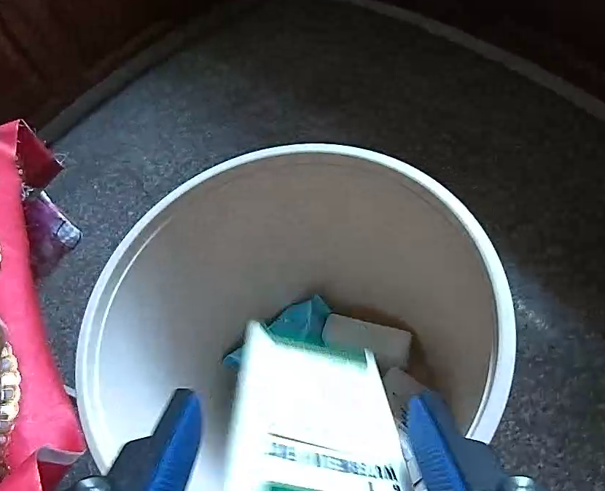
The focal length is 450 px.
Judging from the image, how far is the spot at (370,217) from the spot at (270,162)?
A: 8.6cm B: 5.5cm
A
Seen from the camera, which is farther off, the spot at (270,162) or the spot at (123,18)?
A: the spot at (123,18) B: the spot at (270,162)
A
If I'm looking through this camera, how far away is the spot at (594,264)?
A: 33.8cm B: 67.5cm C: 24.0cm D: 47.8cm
B
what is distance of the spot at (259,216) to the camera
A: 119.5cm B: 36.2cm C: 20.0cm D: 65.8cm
B
